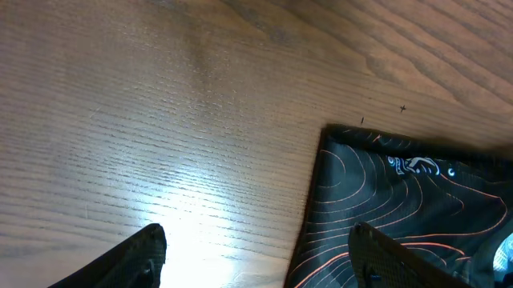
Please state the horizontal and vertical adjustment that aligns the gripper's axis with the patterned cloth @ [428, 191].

right by 164 millimetres / down by 78 millimetres

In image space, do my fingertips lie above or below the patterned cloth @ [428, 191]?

below

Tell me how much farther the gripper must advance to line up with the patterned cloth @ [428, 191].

roughly 133 millimetres

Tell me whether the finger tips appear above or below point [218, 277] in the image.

above

